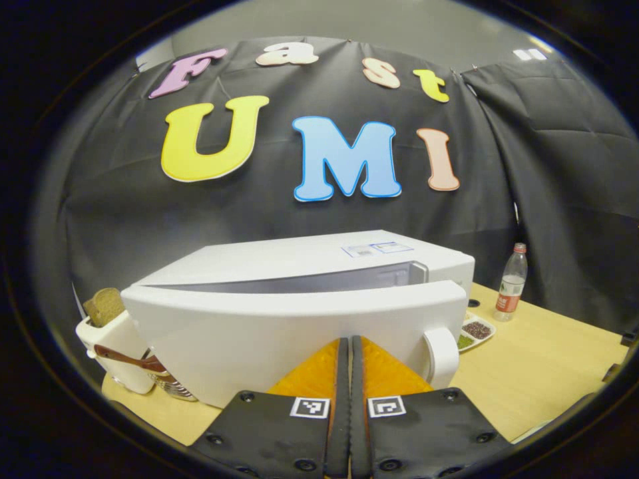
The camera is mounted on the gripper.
Checking the spot at pixel <320, 307> against the spot at pixel <213, 126>, the farther from the camera turns out to be the spot at pixel <213, 126>.
Between the white microwave located at <322, 256> and the handle located at <442, 356>, the one lying at greater depth is the white microwave.
As for the spot at pixel <227, 183> and the spot at pixel <462, 132>, the farther away is the spot at pixel <462, 132>.
The z-distance from the camera to the spot at pixel <252, 308> is 0.144 m.
From the viewpoint of this photo, the spot at pixel <275, 196> is 0.589 m away.
The z-distance from the camera to the spot at pixel <311, 143> is 0.594 m.
